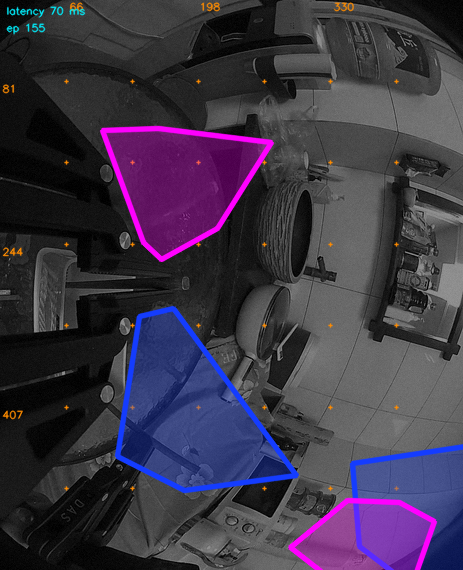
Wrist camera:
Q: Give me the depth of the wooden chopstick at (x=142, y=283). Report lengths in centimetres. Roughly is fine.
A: Approx. 11 centimetres.
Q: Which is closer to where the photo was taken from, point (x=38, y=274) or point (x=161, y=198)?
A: Point (x=38, y=274).
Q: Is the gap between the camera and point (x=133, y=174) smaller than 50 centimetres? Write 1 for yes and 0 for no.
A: 1
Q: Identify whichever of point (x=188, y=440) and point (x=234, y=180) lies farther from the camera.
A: Point (x=234, y=180).
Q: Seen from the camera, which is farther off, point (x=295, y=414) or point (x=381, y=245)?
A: Point (x=295, y=414).
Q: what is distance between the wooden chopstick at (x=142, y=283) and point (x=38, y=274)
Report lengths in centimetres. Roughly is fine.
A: Approx. 22 centimetres.
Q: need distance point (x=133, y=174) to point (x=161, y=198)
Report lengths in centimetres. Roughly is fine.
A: Approx. 8 centimetres.
